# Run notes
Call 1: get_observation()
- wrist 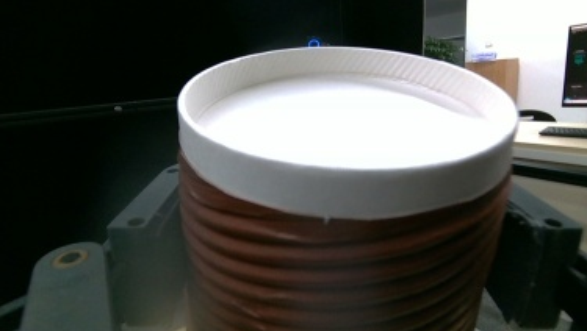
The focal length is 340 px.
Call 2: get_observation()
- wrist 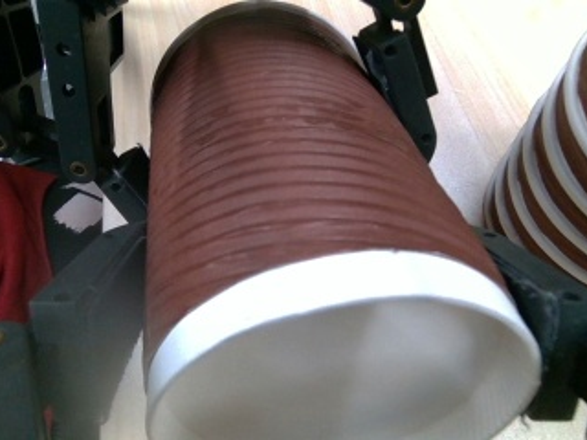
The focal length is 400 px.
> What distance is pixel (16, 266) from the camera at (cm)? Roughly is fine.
~24 cm
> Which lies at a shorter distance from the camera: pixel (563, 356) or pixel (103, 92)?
pixel (563, 356)
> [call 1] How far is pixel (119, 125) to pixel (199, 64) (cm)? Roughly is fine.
~38 cm
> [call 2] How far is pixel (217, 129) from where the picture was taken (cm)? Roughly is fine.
~7 cm
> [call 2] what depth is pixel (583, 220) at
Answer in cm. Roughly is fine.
~12 cm
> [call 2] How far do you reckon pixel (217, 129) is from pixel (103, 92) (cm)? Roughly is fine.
~5 cm
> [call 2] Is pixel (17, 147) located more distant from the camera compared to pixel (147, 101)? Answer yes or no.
no
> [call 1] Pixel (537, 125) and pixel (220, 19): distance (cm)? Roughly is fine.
~157 cm
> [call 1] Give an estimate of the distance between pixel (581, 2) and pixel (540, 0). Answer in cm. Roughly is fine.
~38 cm
